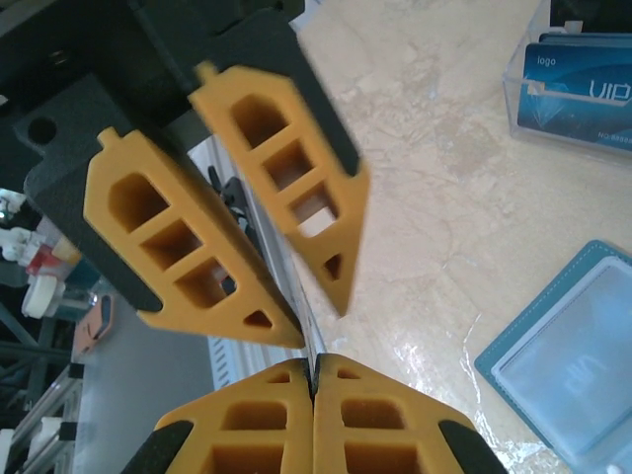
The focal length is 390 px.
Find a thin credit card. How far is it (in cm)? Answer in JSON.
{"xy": [578, 101], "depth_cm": 23.1}
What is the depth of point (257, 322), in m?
0.092
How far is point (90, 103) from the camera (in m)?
0.080
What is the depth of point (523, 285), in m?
0.245
